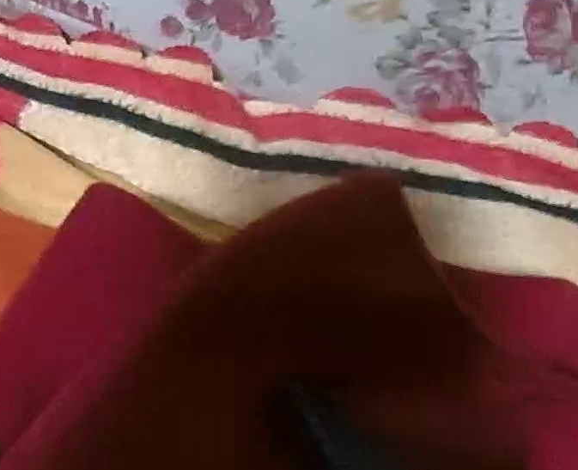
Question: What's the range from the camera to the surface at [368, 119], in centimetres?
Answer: 18.0 cm

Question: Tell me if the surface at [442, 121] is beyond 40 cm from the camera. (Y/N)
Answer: N

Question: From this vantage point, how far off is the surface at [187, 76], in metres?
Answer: 0.178 m

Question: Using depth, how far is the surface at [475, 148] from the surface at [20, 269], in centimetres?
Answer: 15.8 cm

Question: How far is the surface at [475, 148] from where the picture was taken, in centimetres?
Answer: 17.8 cm

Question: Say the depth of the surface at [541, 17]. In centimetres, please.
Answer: 15.5 cm

